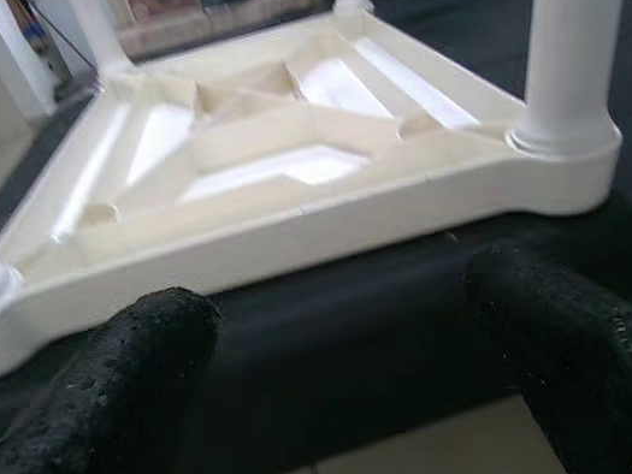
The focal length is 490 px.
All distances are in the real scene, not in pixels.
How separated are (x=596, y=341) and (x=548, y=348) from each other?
0.036ft

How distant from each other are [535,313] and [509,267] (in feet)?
0.045

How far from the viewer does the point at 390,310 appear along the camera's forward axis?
0.248m

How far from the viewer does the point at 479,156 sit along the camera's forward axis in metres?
0.262

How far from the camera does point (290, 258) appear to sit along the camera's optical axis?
0.258m

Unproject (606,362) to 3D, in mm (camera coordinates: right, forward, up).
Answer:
(38, 63, -16)

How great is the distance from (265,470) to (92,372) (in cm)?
24.0

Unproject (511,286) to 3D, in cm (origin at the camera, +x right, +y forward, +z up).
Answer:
(3.4, 8.4, -0.9)

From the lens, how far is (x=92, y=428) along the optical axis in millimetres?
59

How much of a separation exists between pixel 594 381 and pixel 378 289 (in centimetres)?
18.2

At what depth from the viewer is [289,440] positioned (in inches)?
10.57

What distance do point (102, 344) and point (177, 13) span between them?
1.205m

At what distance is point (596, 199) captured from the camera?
0.803 feet

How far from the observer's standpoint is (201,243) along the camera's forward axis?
242 millimetres

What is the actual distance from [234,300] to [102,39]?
1.476ft

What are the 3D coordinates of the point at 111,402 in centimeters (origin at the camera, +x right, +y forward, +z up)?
(-2.6, 6.3, -2.1)

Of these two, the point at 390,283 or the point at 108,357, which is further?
the point at 390,283

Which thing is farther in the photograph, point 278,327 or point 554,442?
point 278,327

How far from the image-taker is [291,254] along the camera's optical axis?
0.844 ft

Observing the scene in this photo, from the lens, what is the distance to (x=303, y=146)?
1.173 feet

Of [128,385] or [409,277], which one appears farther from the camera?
[409,277]
